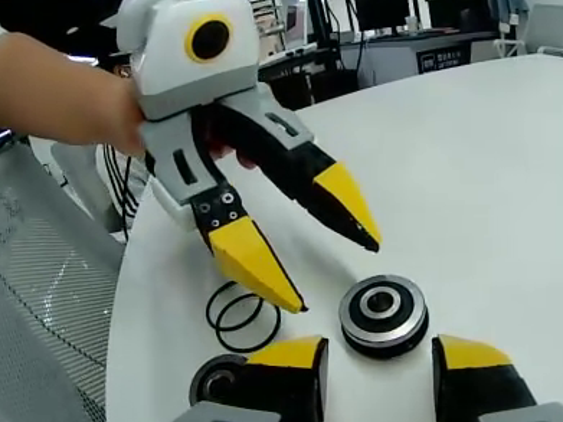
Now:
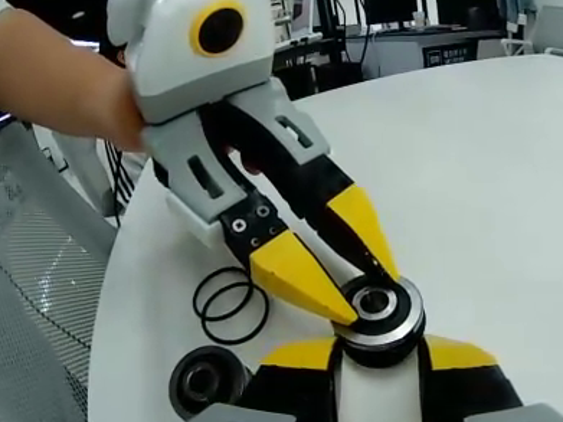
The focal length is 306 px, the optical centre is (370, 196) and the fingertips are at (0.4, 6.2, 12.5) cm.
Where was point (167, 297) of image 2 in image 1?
[179, 308]
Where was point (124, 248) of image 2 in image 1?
[133, 261]
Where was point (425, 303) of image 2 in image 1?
[426, 300]
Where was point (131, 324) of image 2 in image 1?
[145, 336]
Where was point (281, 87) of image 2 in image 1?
[268, 89]
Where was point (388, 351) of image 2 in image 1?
[393, 348]
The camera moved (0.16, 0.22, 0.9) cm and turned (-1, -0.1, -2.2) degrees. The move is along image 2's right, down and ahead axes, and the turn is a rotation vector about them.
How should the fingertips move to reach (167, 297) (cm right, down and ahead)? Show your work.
In image 1: (179, 308)
Lens distortion: too large to triangulate
Depth: about 16.7 cm
Right of the camera: about -13.8 cm
Down from the camera: about 6.9 cm
Offset = (right, down, depth) - fingertips = (-13.8, 6.9, 16.7) - (0.4, 6.2, 12.5) = (-14.2, 0.7, 4.2) cm
Between the fingers? no
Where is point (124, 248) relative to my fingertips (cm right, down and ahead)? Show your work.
In image 1: (133, 261)
Lens distortion: too large to triangulate
Depth: about 22.2 cm
Right of the camera: about -23.8 cm
Down from the camera: about 5.0 cm
Offset = (right, down, depth) - fingertips = (-23.8, 5.0, 22.2) - (0.4, 6.2, 12.5) = (-24.2, -1.2, 9.7) cm
Between the fingers? no
